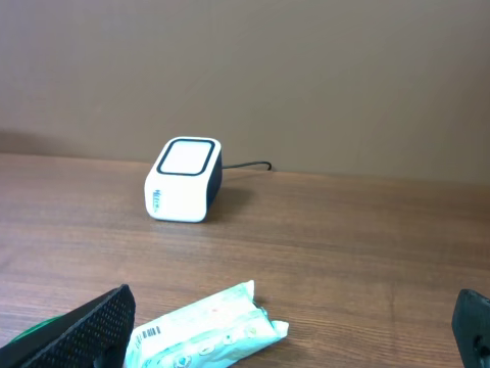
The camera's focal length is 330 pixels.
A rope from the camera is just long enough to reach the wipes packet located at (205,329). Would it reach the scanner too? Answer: no
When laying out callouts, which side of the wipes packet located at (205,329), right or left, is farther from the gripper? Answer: left
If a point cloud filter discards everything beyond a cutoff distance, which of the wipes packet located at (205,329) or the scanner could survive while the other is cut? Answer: the wipes packet
